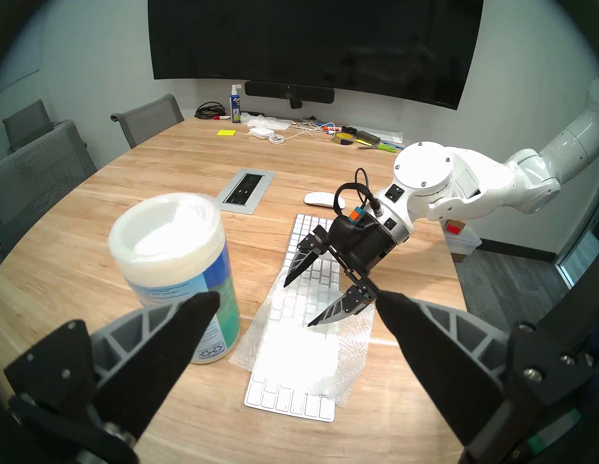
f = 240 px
i need the depth for the wipe at (305,345)
Answer:
Looking through the camera, the wipe at (305,345) is about 337 millimetres away.
How much distance separates the camera from the point at (250,421)?
Answer:
The depth of the point at (250,421) is 260 millimetres.
the depth at the keyboard at (296,401)?
Answer:
The distance between the camera and the keyboard at (296,401) comes out to 278 millimetres.
